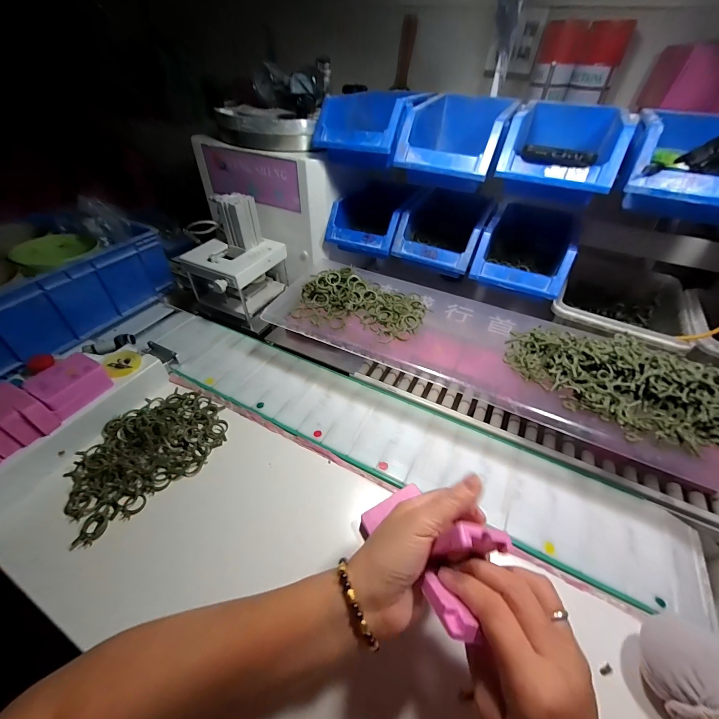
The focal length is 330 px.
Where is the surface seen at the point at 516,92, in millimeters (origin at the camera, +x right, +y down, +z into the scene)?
(297, -506, 621)

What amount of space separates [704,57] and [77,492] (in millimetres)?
989

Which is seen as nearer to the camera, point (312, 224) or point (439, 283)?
point (312, 224)

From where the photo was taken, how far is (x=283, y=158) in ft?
1.635

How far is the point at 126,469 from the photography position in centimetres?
37.9

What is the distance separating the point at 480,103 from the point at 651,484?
57.4 cm

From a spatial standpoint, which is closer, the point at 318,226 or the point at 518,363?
the point at 518,363

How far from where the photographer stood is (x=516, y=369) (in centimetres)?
38.2

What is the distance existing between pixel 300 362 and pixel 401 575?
351 mm

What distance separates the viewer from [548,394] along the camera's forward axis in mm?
366

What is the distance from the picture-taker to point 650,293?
0.513 meters

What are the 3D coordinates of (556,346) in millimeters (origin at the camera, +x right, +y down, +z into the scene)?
(223, -14, 370)

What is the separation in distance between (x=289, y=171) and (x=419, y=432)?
43.6 centimetres

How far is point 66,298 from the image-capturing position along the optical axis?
504mm

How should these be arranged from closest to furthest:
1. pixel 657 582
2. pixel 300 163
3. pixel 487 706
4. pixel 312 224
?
pixel 487 706, pixel 657 582, pixel 300 163, pixel 312 224

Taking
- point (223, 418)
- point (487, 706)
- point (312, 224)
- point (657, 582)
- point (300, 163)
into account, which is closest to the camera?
point (487, 706)

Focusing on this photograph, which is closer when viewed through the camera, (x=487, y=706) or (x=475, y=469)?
(x=487, y=706)

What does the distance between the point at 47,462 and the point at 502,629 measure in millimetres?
481

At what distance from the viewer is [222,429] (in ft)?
1.425

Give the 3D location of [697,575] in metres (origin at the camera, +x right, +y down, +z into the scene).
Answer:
(0.340, 0.217, 0.329)

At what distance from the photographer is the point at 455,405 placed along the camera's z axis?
47.8cm

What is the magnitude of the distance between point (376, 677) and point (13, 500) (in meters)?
0.409

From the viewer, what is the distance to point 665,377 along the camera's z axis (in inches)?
13.04
